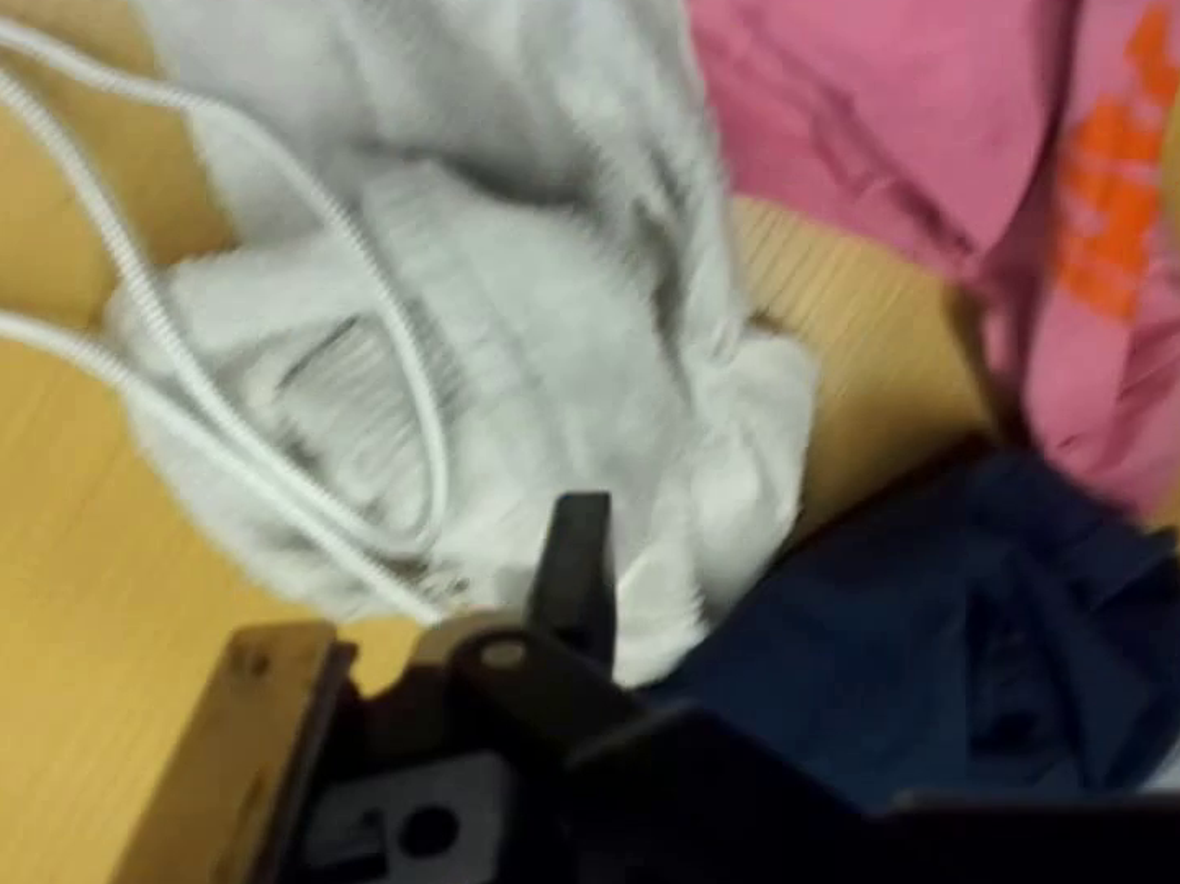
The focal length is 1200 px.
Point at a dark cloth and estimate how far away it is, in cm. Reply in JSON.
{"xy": [972, 650], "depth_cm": 38.4}
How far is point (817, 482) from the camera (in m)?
0.430
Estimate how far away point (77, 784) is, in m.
0.391
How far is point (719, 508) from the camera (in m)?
0.415
